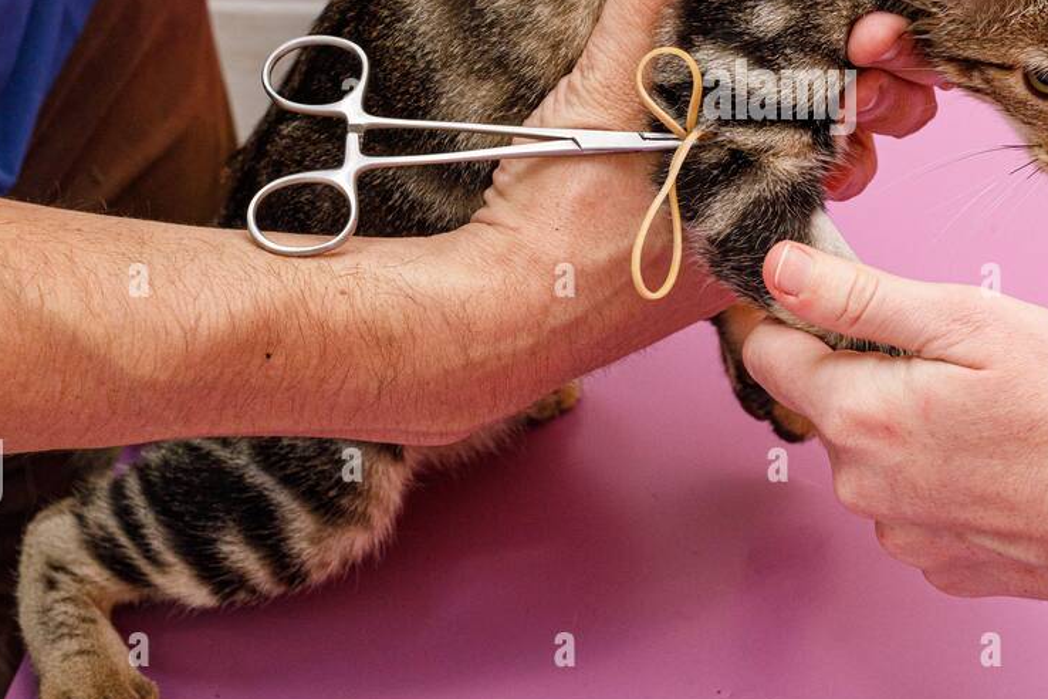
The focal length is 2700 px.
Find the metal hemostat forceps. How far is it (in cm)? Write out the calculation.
Pixel: (415, 159)
Edge pixels: (249, 203), (680, 137)
Apparent size = √((680 − 249)² + (203 − 137)²) = 436 px
Actual size ≈ 13.3 cm
Distance = focal length × actual size ÷ apparent size = 2700 × 13.3 ÷ 436 = 82.4 cm
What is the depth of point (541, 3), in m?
0.870
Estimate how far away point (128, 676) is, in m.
0.817
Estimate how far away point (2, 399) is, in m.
0.756
